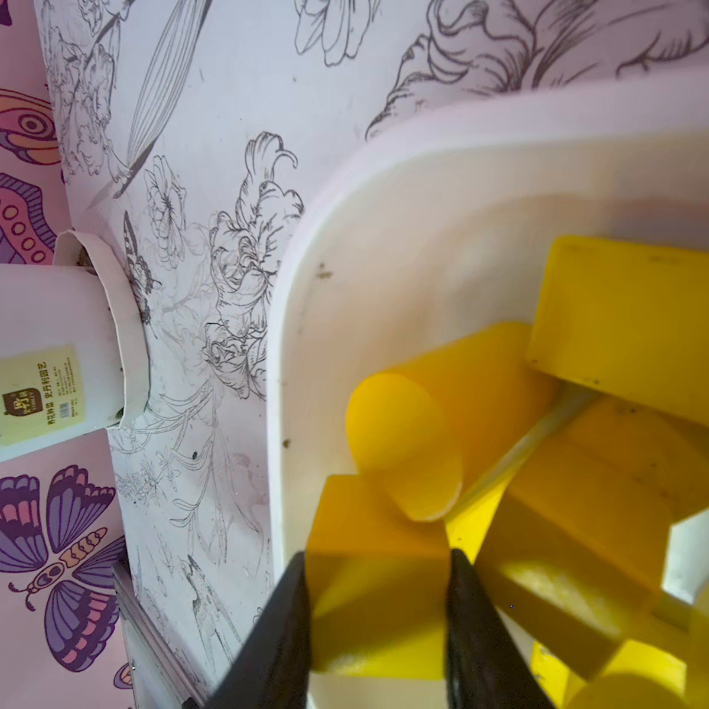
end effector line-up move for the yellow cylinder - Right 0 centimetres, up 4 centimetres.
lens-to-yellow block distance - 8 centimetres.
